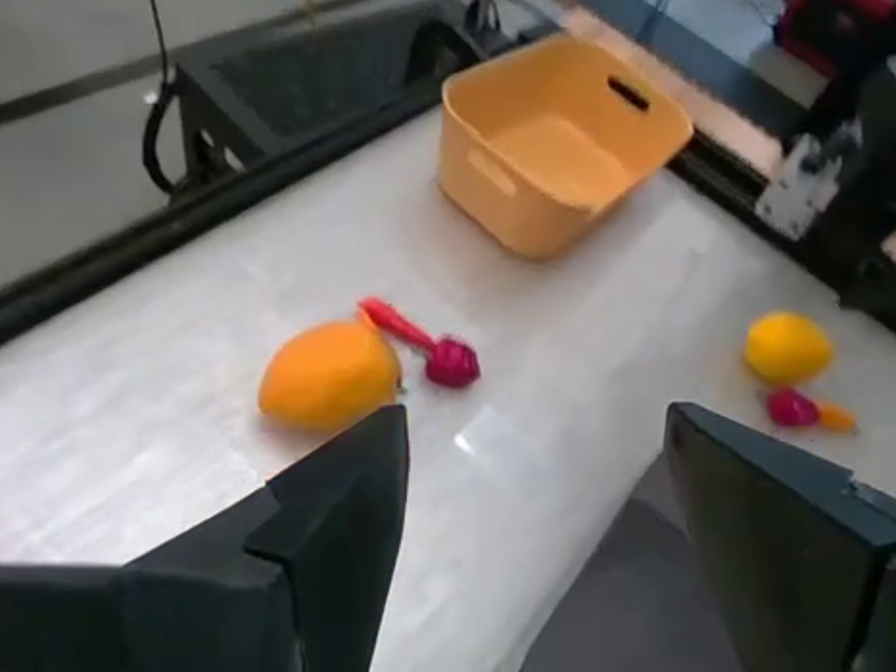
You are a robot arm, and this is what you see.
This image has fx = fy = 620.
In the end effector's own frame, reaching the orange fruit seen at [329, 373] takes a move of 9 cm left, 8 cm down and 21 cm forward.
